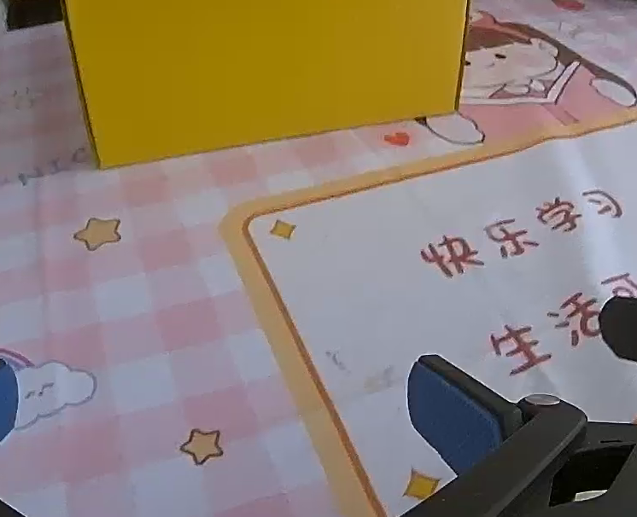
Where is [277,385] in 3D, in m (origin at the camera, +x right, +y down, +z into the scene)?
(-0.016, 0.052, 0.257)

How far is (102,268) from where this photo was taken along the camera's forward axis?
30.4cm

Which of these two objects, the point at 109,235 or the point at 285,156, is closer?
the point at 109,235

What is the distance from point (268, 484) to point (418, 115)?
26.9cm

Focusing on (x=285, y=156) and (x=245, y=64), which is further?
(x=285, y=156)

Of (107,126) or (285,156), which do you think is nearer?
(107,126)

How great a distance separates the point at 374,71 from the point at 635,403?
0.240 meters

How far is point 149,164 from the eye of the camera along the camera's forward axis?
0.368m

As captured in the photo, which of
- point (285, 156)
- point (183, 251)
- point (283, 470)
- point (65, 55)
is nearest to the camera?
point (283, 470)

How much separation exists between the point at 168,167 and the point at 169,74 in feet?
0.190

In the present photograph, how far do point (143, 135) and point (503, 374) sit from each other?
23.8 centimetres

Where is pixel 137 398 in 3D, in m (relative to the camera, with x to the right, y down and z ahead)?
(-0.072, 0.058, 0.248)

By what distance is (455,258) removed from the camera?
316mm

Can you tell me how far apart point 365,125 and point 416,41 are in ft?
0.211

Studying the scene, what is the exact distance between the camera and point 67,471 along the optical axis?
0.221m

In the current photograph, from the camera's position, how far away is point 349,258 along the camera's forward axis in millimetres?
313

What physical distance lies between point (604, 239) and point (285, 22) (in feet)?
0.699

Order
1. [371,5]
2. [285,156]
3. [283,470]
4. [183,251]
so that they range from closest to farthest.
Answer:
[283,470] → [183,251] → [371,5] → [285,156]

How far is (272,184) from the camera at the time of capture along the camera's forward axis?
14.05 inches

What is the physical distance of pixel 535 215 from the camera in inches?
13.41

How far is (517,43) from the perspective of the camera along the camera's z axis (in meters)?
0.513

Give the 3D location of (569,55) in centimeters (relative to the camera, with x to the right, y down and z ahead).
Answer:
(22.1, -16.8, 50.1)

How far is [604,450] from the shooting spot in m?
0.088
